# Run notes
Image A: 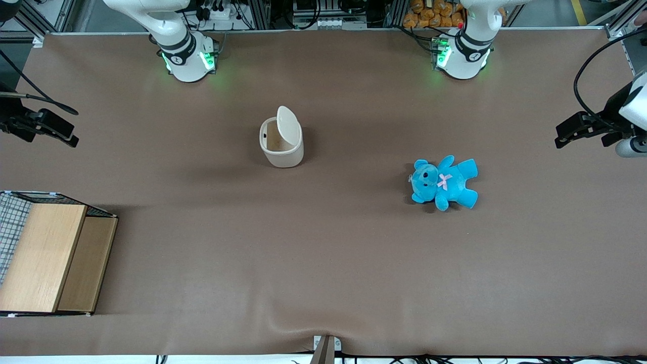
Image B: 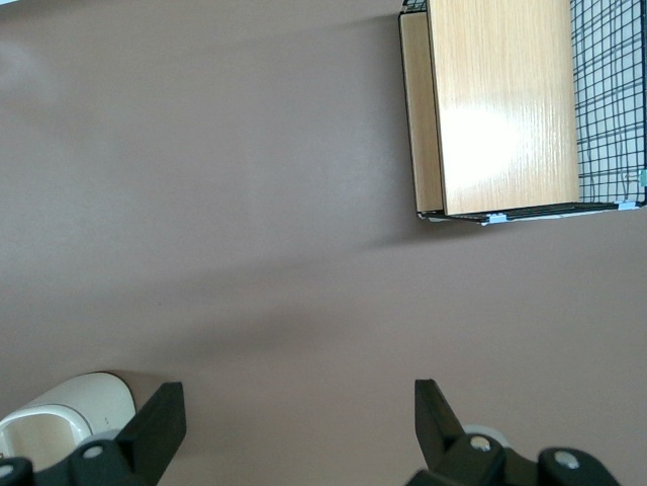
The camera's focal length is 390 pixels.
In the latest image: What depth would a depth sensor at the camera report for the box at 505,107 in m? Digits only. 0.438
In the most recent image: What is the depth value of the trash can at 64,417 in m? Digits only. 0.488
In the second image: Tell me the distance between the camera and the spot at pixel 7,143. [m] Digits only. 0.593
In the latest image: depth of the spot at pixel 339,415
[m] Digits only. 0.632
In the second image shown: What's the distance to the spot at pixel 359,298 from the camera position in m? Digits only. 0.615
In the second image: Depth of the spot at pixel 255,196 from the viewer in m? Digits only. 0.601
